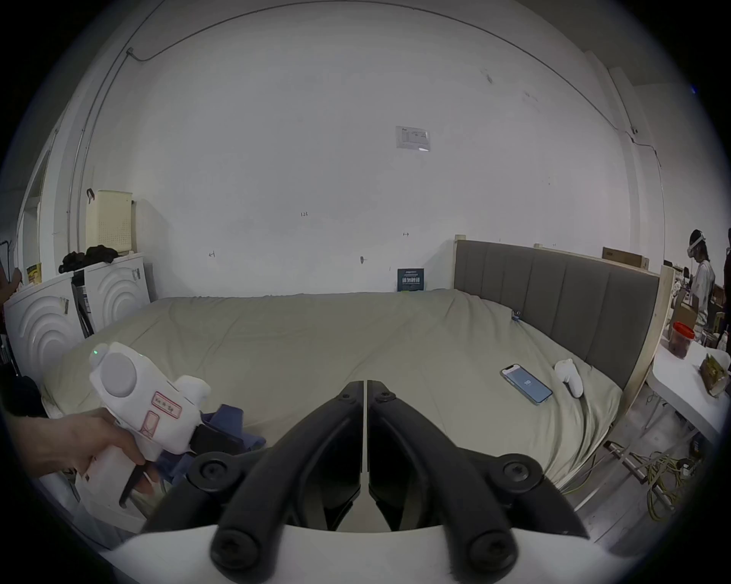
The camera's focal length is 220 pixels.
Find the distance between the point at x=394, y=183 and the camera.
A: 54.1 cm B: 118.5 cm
B
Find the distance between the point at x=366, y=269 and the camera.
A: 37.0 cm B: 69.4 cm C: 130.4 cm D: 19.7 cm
C
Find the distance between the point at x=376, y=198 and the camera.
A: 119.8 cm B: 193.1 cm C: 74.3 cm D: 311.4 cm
A
